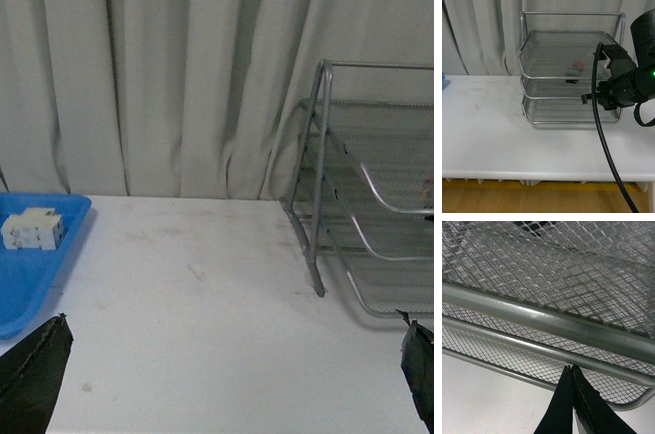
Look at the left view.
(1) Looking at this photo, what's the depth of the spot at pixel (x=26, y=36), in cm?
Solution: 56.7 cm, roughly.
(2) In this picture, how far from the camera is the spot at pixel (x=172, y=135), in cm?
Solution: Somewhere near 67.1 cm.
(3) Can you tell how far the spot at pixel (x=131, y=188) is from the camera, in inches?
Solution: 28.5 in or so.
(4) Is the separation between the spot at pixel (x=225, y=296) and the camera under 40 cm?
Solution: No
